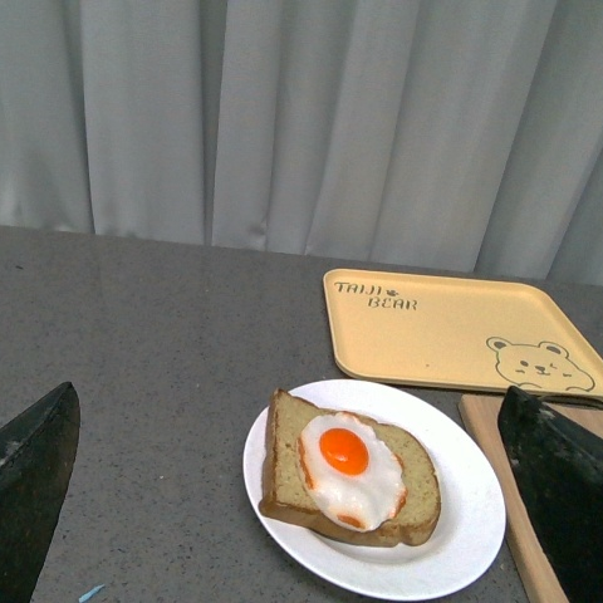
(1) If you stood in front of the camera facing into its lens, which hand would be on the side of the plate at (403, 572): right or left?
Solution: left
(2) Dragging the plate at (403, 572) to the right in the image: toward the centre or away from the centre?
Solution: away from the centre
